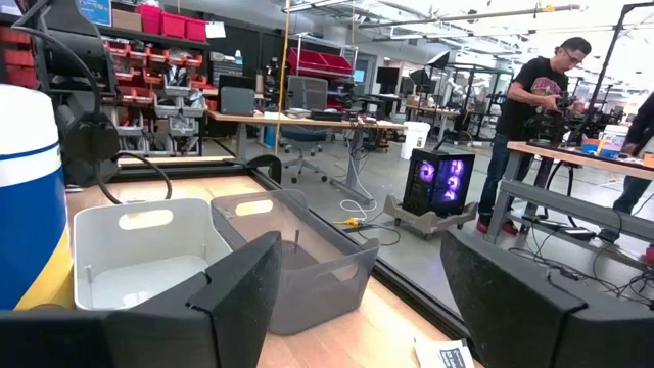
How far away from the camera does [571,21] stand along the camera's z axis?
4.028 meters

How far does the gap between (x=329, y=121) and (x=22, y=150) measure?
2.492 m

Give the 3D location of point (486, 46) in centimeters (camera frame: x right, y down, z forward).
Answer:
(229.2, -200.2, 473.7)

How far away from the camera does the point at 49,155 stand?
0.672ft

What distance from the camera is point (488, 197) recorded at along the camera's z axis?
8.128 feet

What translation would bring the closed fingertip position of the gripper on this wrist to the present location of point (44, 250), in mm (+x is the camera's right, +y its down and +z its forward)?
(-201, 26, 110)

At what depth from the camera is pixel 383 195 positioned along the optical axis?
3.064 metres

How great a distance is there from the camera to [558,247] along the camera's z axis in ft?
7.729

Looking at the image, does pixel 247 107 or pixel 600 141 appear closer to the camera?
pixel 600 141

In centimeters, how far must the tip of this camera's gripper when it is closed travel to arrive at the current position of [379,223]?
242.9

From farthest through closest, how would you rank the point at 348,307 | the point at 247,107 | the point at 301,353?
the point at 247,107 > the point at 348,307 > the point at 301,353

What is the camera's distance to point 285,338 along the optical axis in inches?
13.20

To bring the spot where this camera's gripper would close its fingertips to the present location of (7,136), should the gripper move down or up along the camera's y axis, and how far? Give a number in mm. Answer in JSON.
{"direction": "up", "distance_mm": 45}

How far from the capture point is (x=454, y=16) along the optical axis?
4417 millimetres

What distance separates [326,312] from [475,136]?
184.20 inches

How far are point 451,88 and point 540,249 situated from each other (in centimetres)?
286.6

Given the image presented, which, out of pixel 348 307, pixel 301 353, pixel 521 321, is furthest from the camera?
pixel 348 307

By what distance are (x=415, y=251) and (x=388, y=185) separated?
4.186 ft

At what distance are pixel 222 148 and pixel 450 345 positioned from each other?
336.3cm

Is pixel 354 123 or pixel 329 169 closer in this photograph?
pixel 354 123

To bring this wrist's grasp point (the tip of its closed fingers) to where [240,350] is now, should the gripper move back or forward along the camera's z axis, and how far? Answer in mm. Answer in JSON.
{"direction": "back", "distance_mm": 38}

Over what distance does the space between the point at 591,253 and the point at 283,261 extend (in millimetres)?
2688

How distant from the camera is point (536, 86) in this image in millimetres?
2191

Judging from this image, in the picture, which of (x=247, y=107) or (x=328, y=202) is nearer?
(x=247, y=107)

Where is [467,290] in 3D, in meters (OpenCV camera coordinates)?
(0.038, 0.028, 0.089)

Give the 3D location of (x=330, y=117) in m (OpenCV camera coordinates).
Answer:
(0.020, -0.558, 2.708)

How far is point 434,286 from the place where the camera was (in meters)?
1.781
